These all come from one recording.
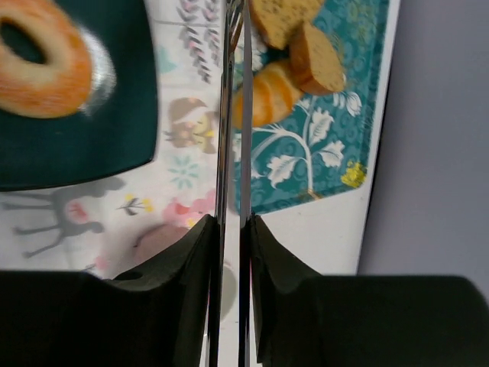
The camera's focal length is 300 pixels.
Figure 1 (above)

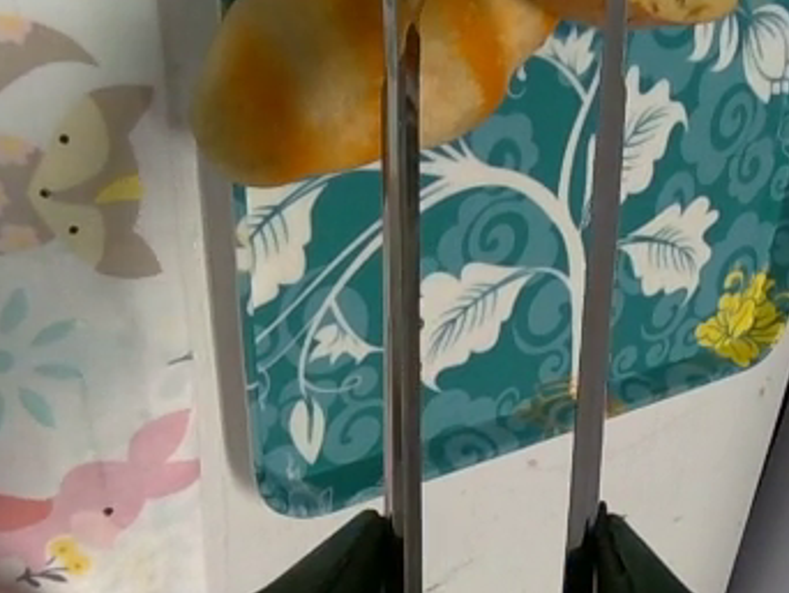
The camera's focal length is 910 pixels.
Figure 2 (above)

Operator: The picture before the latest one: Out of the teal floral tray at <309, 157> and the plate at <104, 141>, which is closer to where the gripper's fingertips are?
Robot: the plate
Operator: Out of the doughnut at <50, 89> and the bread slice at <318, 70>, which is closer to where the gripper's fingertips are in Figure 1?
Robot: the doughnut
